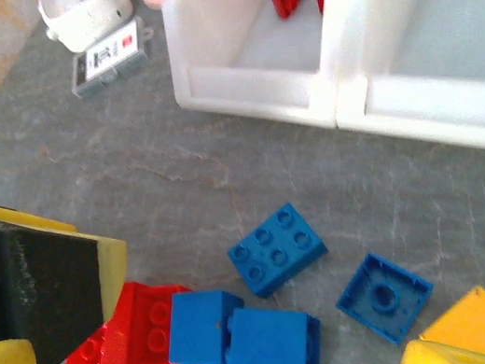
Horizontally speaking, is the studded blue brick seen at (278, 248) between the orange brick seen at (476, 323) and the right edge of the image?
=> no
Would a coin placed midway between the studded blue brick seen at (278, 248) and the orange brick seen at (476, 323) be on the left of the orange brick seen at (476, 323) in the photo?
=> yes
